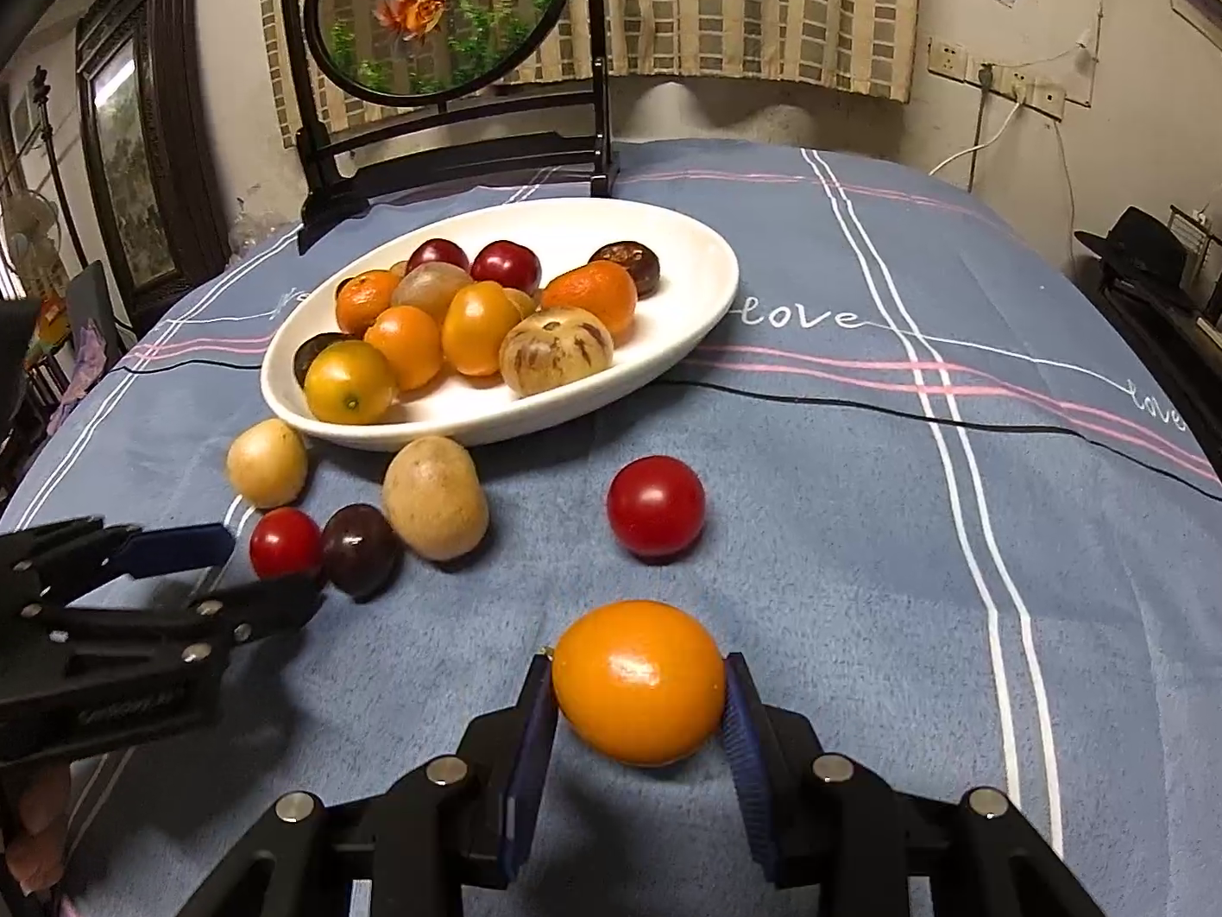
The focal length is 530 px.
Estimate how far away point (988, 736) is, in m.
0.122
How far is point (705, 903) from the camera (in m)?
0.105
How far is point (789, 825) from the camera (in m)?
0.067
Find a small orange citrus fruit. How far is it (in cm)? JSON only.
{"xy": [639, 682], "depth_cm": 9.9}
